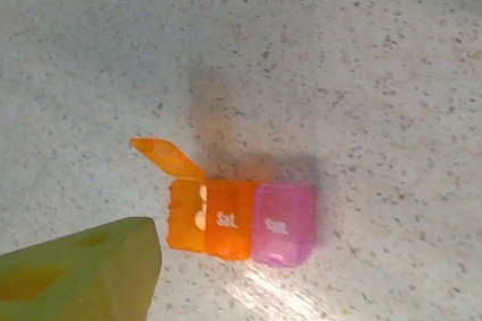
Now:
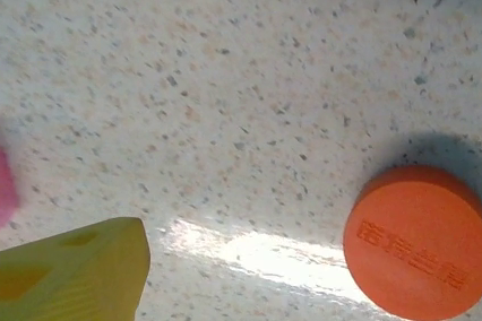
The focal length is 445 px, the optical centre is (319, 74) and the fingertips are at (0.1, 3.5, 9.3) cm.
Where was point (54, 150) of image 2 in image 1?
[371, 205]
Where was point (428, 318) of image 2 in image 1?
out of view
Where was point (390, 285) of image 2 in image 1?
out of view
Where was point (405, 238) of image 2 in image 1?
out of view
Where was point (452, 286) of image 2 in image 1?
out of view
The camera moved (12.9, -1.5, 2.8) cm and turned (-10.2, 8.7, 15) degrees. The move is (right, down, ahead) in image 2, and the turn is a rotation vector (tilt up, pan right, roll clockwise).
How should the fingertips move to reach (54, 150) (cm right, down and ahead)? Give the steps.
Match in image 1: (371, 205)
Lens distortion: small
Without the rotation = (371, 205) rotated by (10.2, -8.7, -15) degrees = (324, 114)
Shift in x = 324 - 54 = 270 px
Pixels from centre = 324 - 319 = 5 px
Depth = (focal length · move right - pixels from centre · move ahead) / shift = (445 · 12.9 - 5 · 2.8) / 270 = (5740.5 - 14) / 270 = 5726.5 / 270 = 21.2 cm
Right of the camera ≈ -12.8 cm
Down from the camera ≈ 3.7 cm
From the fingertips = (right, down, depth) - fingertips = (-12.8, 3.7, 21.2) - (0.1, 3.5, 9.3) = (-12.9, 0.2, 11.9) cm
Would the fingertips close on that exact spot? no
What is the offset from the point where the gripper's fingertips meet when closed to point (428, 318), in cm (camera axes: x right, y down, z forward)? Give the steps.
Match in image 1: out of view, so can't triangulate
Depth by eye ≈ 14.9 cm
Right of the camera = (x - centre x) · depth / focal length = (428 - 319) · 14.9 / 445 = 3.6 cm
Down from the camera = (y - centre y) · depth / focal length = (318 - 74) · 14.9 / 445 = 8.2 cm
From the fingertips = (right, down, depth) - fingertips = (3.6, 8.2, 14.9) - (0.1, 3.5, 9.3) = (3.5, 4.7, 5.6) cm
Would the fingertips close on that exact spot? no
